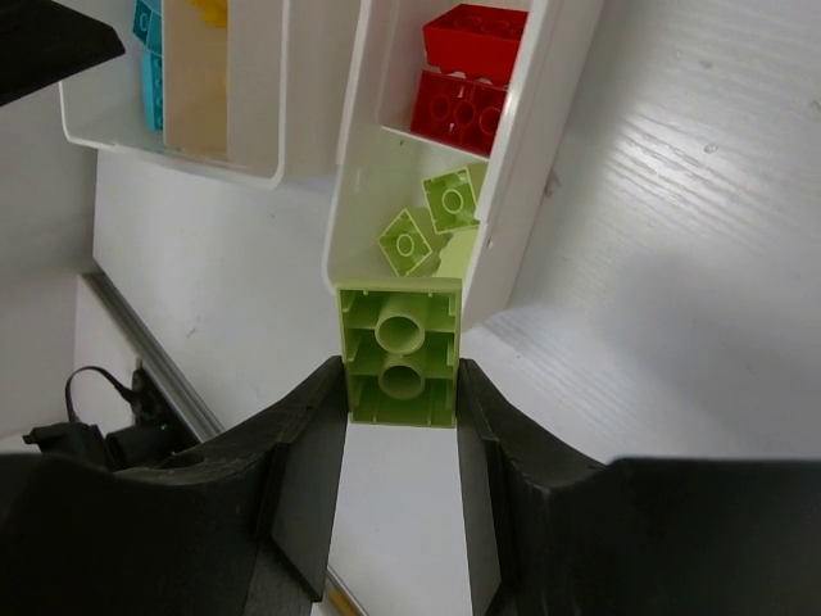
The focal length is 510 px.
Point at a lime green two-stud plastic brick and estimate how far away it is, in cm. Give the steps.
Position in the image: (400, 324)
Endpoints: (343, 352), (458, 352)
Size in the image = 458 - 343 = 115 px
Physical size: about 3.0 cm
Distance = focal length * physical size / size in the image = 510 * 3.0 / 115 = 13.3 cm
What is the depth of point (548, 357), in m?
0.276
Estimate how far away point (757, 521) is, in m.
0.031
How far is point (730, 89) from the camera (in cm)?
20.4
